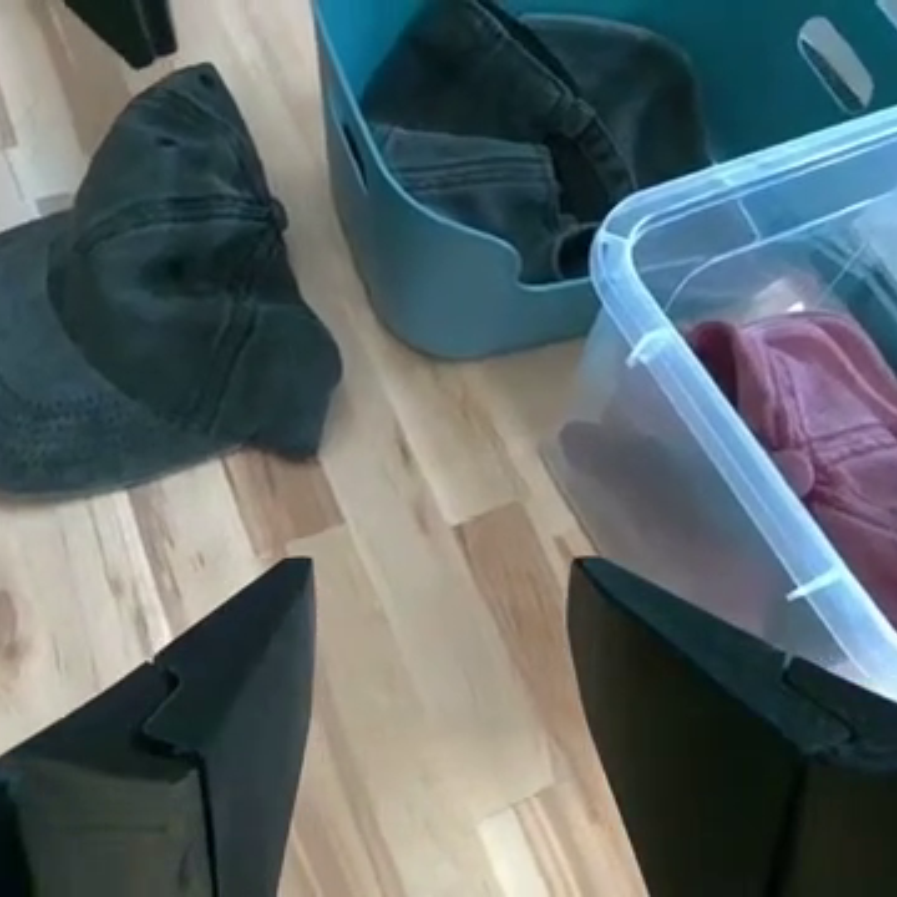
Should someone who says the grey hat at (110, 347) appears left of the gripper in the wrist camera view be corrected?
no
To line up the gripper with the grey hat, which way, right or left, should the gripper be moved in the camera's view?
left
